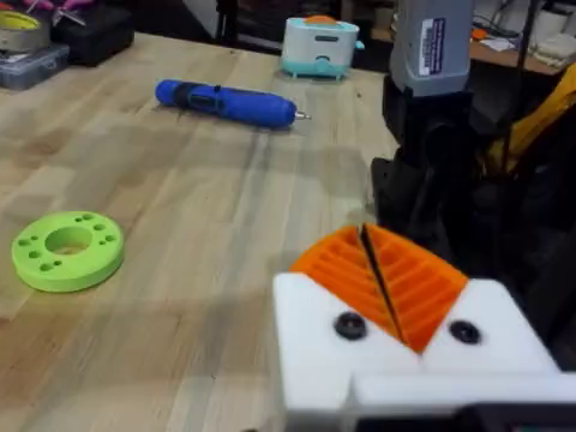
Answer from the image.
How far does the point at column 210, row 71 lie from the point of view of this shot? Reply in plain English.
Maybe 78.4 cm.
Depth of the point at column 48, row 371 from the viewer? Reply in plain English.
Its depth is about 28.4 cm.
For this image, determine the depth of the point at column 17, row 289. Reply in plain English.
That's 33.2 cm.
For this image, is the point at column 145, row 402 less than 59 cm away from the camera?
Yes.
